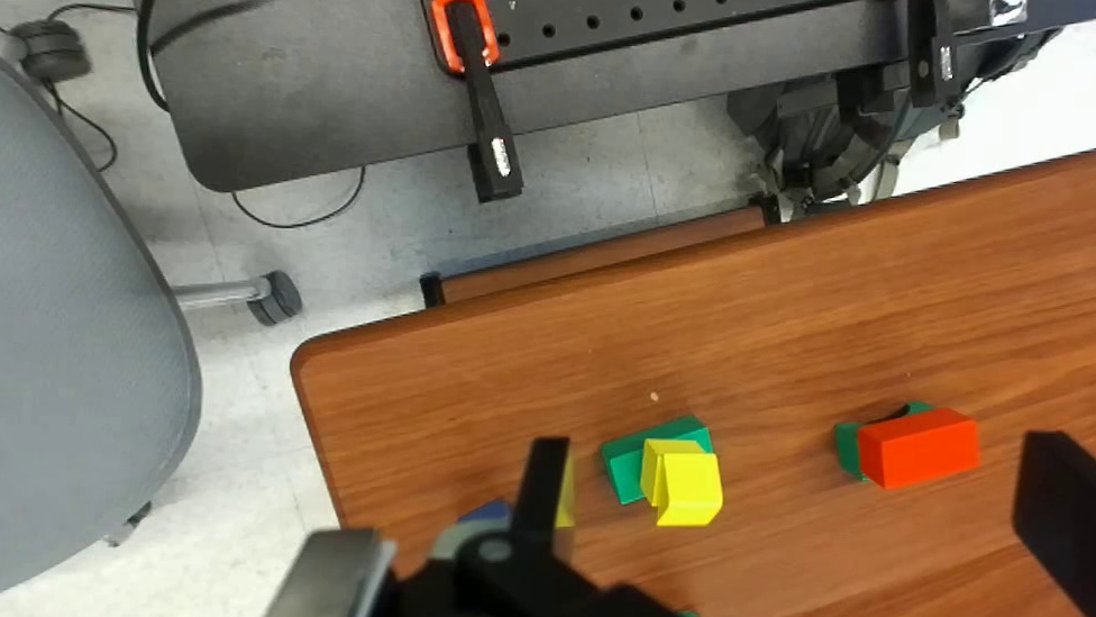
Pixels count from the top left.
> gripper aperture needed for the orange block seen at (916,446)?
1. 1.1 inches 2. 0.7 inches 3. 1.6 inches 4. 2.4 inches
3
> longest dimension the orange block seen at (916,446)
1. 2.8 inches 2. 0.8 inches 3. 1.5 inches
1
